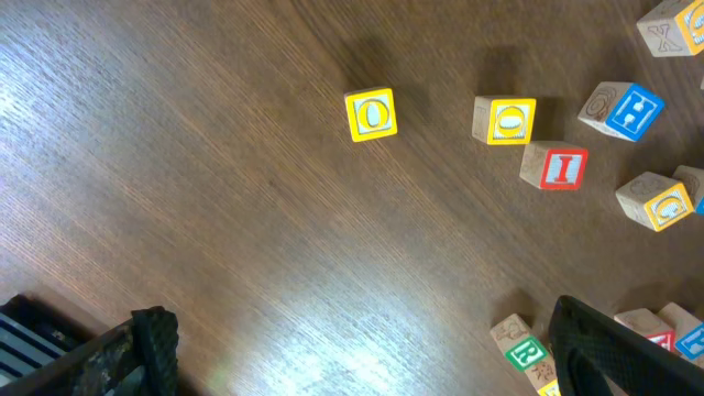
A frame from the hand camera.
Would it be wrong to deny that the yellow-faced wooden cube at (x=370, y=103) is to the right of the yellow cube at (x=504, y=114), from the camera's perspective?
No

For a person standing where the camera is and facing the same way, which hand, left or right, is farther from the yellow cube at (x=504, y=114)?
Left

